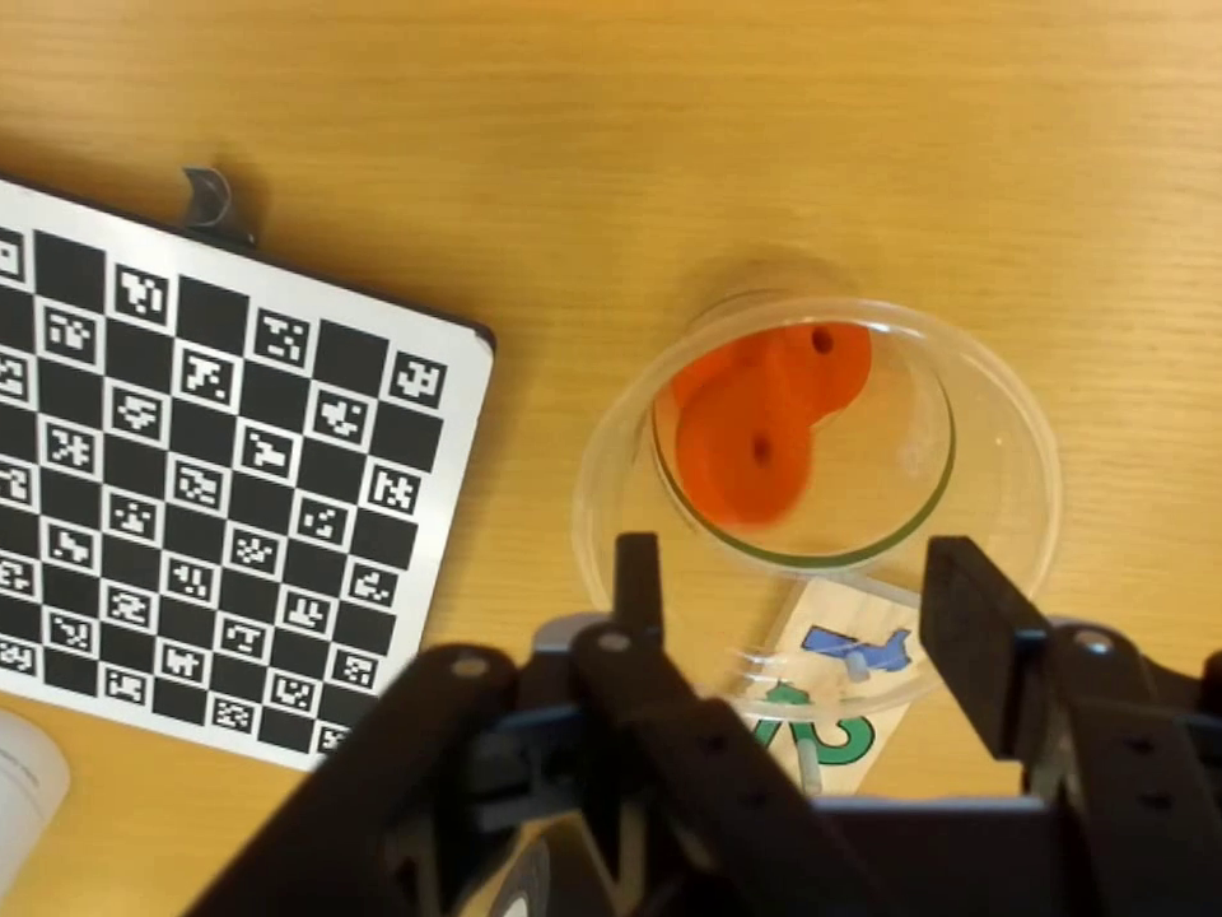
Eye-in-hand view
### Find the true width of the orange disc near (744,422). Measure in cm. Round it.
4 centimetres.

